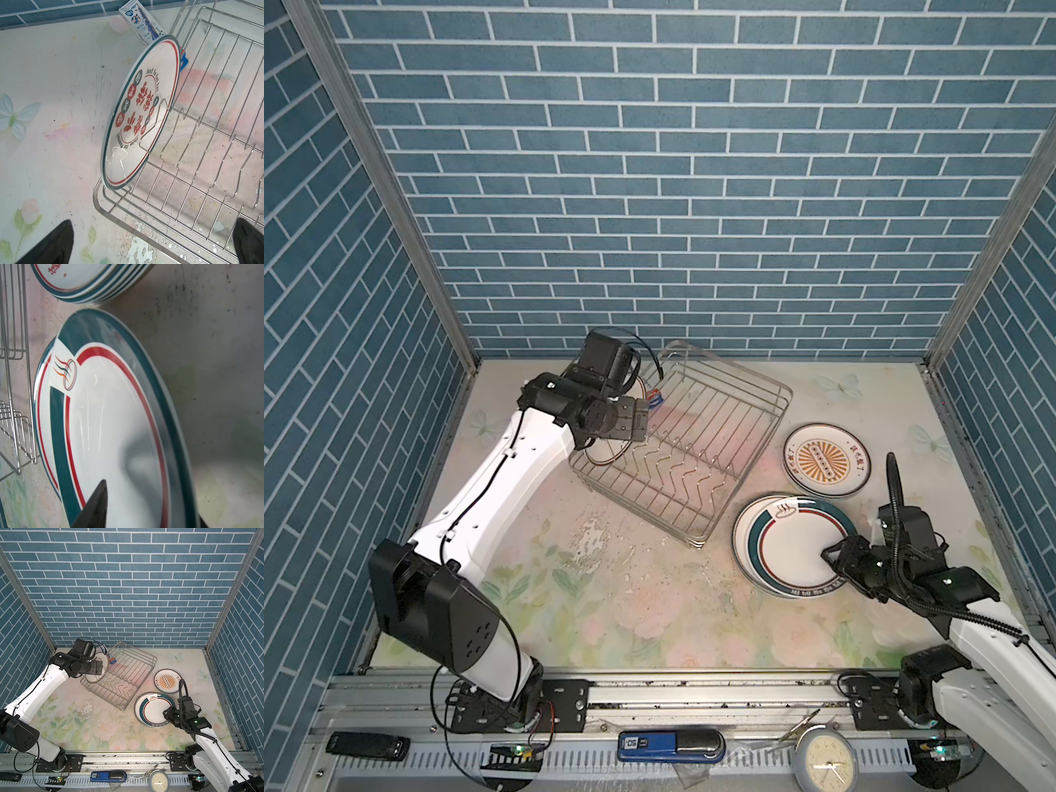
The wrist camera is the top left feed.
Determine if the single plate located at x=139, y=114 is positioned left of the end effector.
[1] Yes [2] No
1
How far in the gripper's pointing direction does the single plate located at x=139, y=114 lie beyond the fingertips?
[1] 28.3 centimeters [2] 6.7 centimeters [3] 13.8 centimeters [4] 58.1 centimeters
3
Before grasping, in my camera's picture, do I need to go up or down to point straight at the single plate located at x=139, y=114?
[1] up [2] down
1
